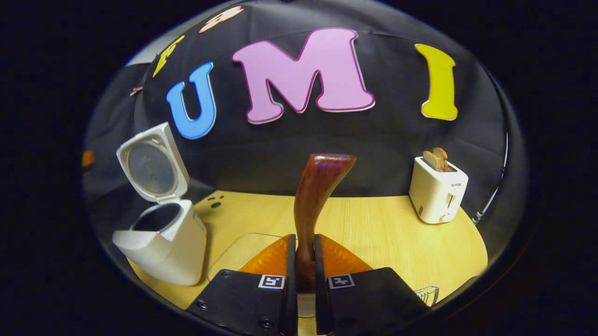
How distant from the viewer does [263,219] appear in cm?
46.0

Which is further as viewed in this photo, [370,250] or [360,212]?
[360,212]

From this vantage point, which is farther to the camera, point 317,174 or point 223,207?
point 223,207

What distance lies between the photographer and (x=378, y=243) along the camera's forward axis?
10.90 inches

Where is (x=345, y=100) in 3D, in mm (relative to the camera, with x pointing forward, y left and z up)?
(320, -113, 204)

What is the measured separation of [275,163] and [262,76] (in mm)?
314

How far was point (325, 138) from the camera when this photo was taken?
0.401m

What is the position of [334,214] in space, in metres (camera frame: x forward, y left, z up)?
(0.432, -0.107, -0.144)

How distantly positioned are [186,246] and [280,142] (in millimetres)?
403

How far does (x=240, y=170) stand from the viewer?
550 mm

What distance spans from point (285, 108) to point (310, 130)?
0.317ft

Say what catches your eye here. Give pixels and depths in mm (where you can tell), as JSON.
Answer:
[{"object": "clear tray", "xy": [243, 247]}, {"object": "rice cooker", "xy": [161, 242]}, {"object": "white toaster", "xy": [437, 189]}, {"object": "wooden spoon", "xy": [317, 196], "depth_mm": 94}]

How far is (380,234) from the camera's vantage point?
0.996 ft

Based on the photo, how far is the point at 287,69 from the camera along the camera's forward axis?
29.1cm

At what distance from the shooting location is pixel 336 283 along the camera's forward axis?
2.30 inches

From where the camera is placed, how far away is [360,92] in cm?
29.7

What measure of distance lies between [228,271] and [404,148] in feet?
1.592
